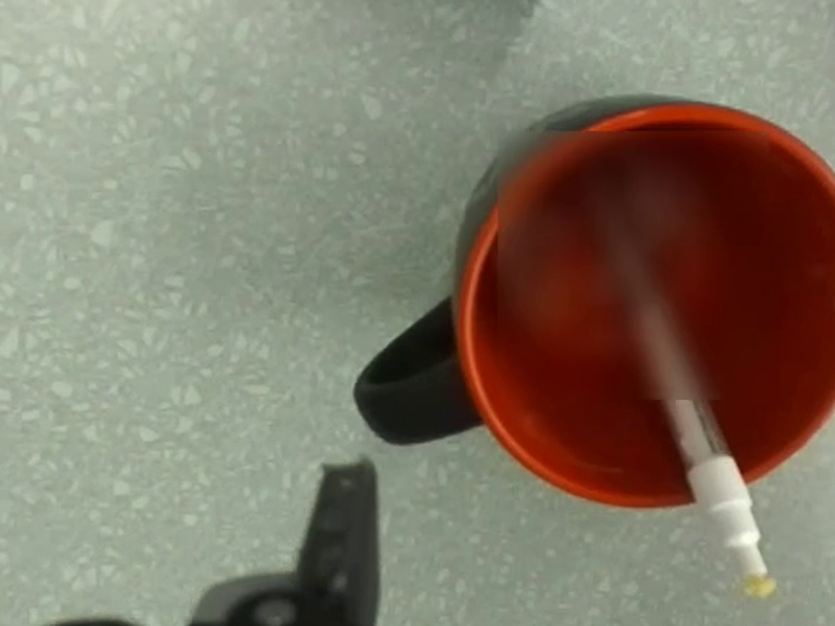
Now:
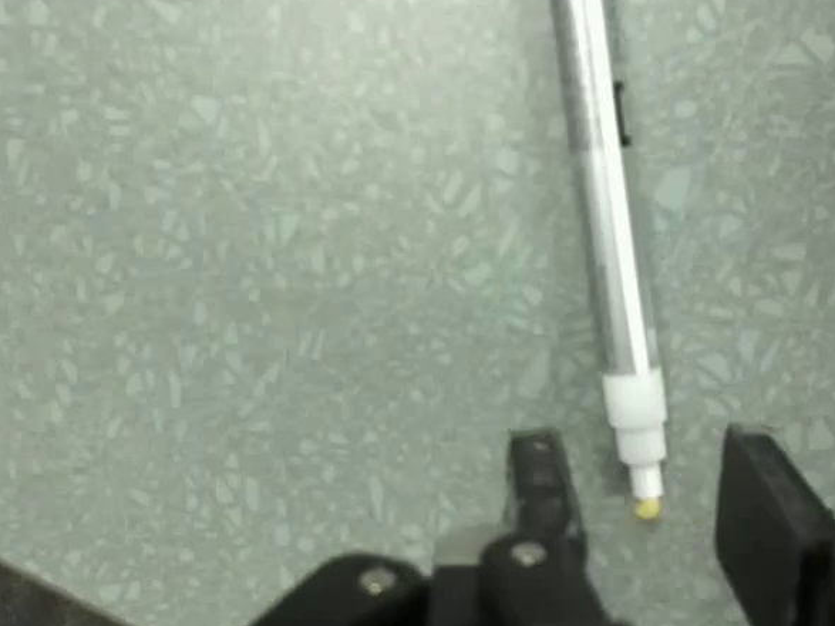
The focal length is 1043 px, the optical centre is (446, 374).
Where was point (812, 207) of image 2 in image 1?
[188, 255]
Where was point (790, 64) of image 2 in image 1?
[174, 168]
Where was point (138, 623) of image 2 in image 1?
out of view
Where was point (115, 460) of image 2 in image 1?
out of view
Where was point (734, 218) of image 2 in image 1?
[140, 256]
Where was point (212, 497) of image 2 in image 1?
out of view
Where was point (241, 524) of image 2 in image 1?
out of view
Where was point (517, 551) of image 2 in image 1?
on the gripper
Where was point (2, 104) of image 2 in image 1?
out of view
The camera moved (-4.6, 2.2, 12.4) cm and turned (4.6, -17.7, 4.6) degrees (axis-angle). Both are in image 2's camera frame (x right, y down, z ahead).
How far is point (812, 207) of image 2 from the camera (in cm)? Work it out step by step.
In image 1: (188, 255)
Lens distortion: small
With the camera's turn undone = (188, 255) rotated by (-4.6, 17.7, -4.6) degrees = (511, 350)
Disparity in x = 511 - 812 = -301 px
Pixels from centre = 511 - 446 = 65 px
Depth = (focal length * move right - pixels from centre * move ahead) / disparity = (1043 * (-4.6) - 65 * 12.4) / (-301) = (-4797.8 - 806) / (-301) = -5603.8 / (-301) = 18.6 cm
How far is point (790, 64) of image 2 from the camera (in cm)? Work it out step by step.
In image 1: (174, 168)
Lens distortion: small
With the camera's turn undone = (174, 168) rotated by (-4.6, 17.7, -4.6) degrees = (492, 268)
Disparity in x = 492 - 790 = -298 px
Pixels from centre = 492 - 446 = 46 px
Depth = (focal length * move right - pixels from centre * move ahead) / disparity = (1043 * (-4.6) - 46 * 12.4) / (-298) = (-4797.8 - 570.4) / (-298) = -5368.2 / (-298) = 18.0 cm
